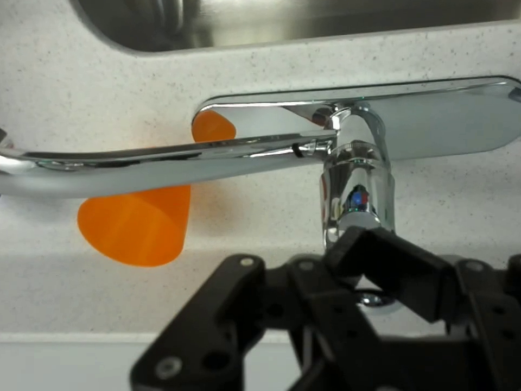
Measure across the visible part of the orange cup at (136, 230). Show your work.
Actual size ≈ 7.8 cm
Edges: (83, 238), (187, 223)
Size in the image = sqrt((187 - 83)^2 + (238 - 223)^2) = 105 px
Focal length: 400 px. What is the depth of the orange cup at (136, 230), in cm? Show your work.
Distance = focal length * actual size / size in the image = 400 * 7.8 / 105 = 29.7 cm
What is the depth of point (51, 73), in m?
0.305
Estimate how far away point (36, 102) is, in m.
0.322
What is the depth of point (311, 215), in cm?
38.2
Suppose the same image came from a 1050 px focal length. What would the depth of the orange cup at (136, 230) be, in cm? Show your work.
Distance = focal length * actual size / size in the image = 1050 * 7.8 / 105 = 78.0 cm
